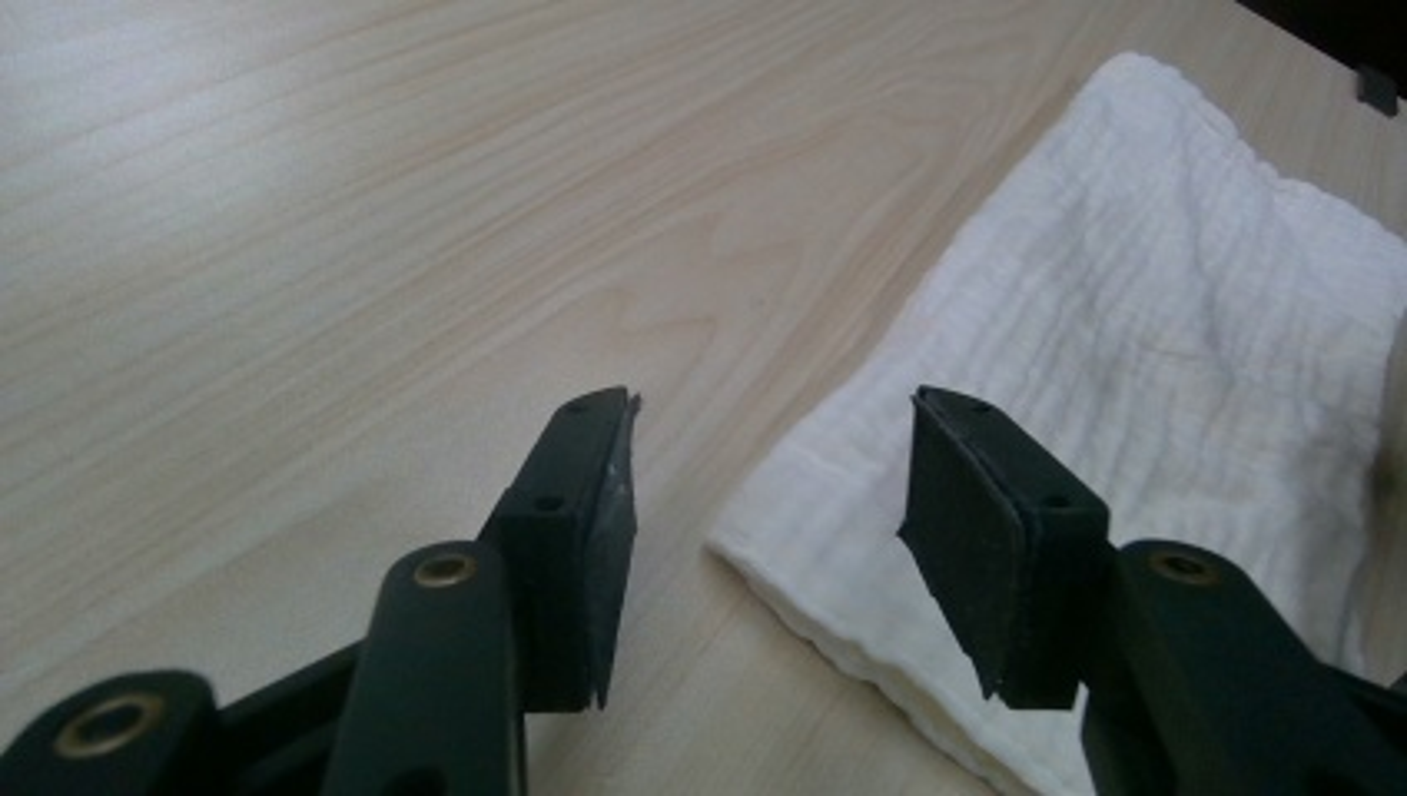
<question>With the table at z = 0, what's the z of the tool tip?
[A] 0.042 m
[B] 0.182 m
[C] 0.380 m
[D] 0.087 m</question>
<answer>A</answer>
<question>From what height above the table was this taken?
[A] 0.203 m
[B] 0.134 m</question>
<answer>B</answer>
